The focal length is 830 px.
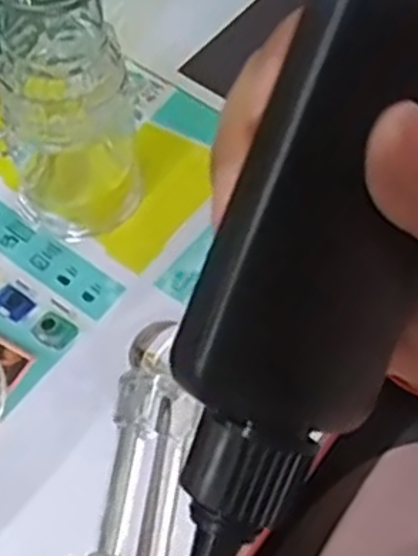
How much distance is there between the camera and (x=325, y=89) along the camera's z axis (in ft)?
0.521

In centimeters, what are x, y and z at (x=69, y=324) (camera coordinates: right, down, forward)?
(-8.1, 2.7, 48.2)

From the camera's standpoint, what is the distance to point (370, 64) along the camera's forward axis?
0.528 ft

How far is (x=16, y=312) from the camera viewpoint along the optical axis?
48.5 cm

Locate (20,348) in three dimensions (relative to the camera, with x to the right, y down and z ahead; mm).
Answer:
(-106, 40, 474)

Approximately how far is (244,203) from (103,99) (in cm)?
29.0

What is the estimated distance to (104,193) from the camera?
550 mm

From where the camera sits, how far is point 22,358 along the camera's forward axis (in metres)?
0.472

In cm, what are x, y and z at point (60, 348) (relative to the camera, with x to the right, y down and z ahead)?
(-8.4, 4.0, 47.6)

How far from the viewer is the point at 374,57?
161 millimetres

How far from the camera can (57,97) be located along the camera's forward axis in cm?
42.0

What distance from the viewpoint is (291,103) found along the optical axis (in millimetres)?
160

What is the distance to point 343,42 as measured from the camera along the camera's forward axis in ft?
0.514

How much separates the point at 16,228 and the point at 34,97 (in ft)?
0.387
